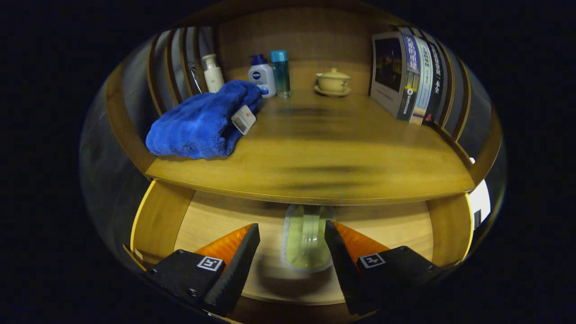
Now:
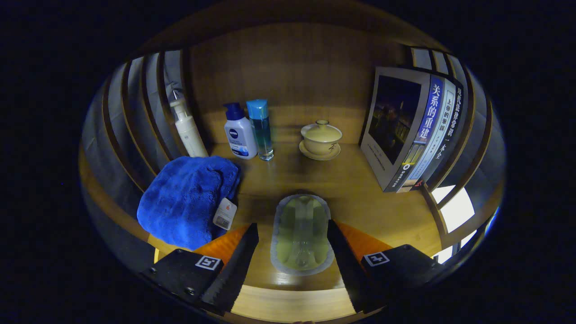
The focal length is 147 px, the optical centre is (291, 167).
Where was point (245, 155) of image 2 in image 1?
[265, 94]
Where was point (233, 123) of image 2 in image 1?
[257, 67]
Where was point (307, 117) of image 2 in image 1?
[320, 69]
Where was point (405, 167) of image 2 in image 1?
[409, 92]
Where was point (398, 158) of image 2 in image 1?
[401, 85]
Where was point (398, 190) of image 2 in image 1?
[410, 119]
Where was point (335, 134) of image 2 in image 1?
[345, 75]
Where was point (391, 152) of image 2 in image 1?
[394, 84]
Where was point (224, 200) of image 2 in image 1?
[245, 106]
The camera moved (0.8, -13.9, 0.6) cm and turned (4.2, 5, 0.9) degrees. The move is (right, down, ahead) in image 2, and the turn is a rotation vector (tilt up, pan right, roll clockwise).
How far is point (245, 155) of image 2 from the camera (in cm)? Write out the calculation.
Same point in image 1: (265, 94)
Lens distortion: too large to triangulate
Estimated depth ≈ 30.6 cm
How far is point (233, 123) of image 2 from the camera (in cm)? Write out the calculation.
Same point in image 1: (257, 67)
Lens distortion: too large to triangulate
Estimated depth ≈ 25.2 cm
